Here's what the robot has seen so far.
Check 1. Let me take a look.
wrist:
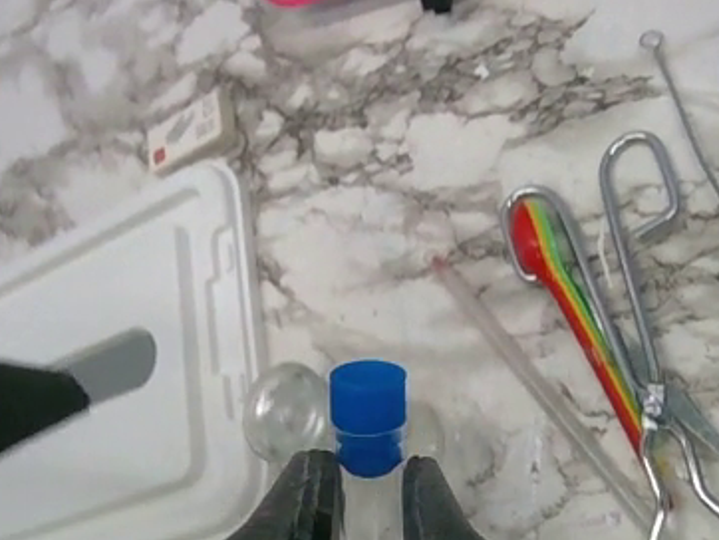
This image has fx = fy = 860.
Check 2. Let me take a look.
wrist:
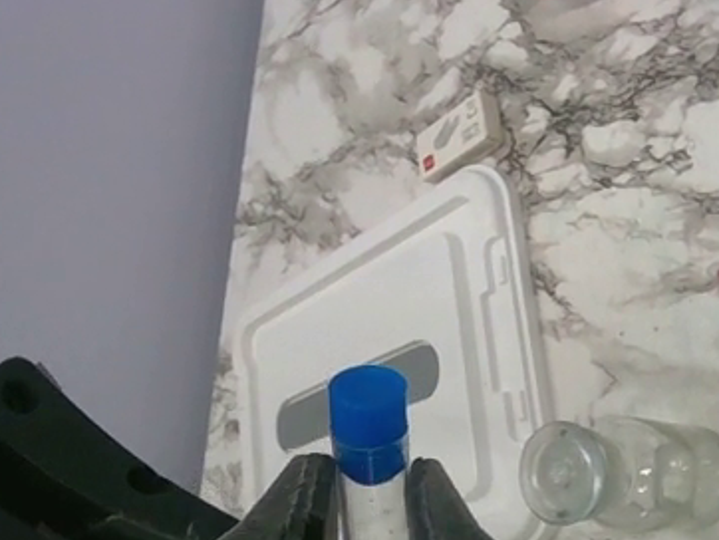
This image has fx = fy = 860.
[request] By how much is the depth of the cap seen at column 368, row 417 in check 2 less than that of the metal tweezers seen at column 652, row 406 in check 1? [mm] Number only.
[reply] 194
